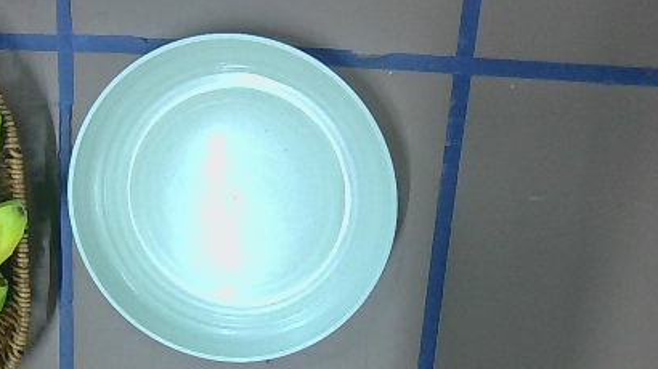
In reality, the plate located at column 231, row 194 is 7.7 inches wide.
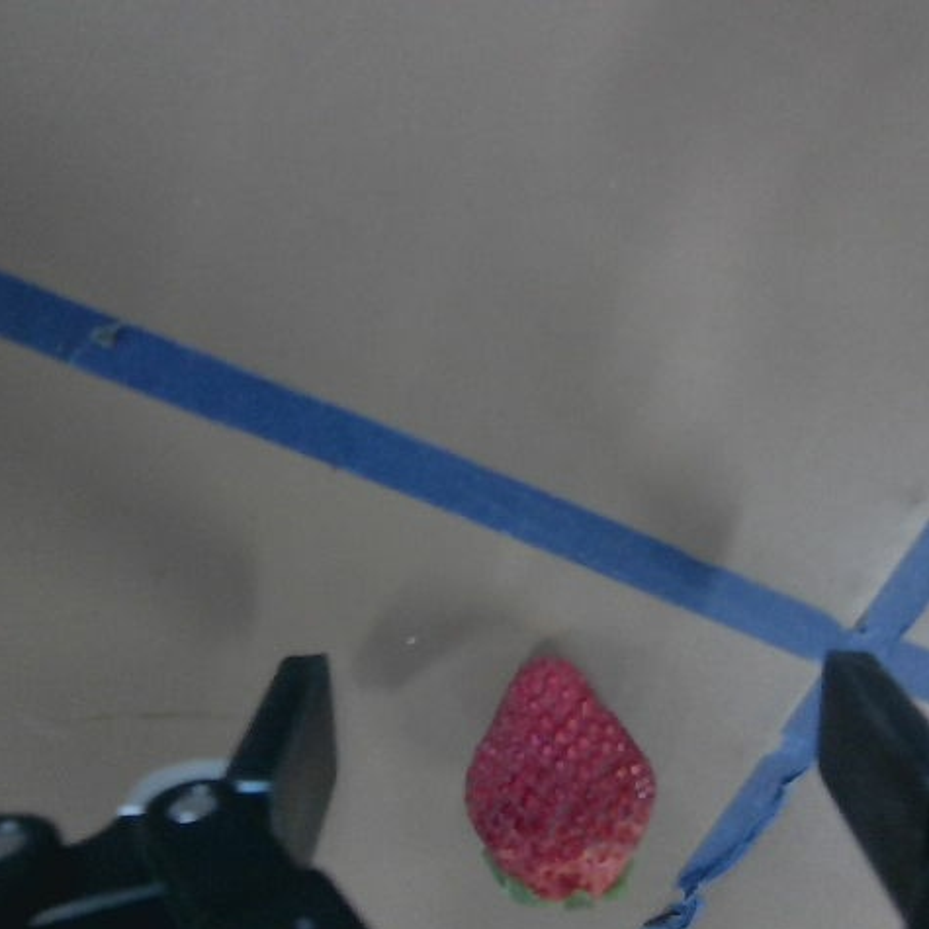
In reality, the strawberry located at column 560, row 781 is 1.2 inches wide.
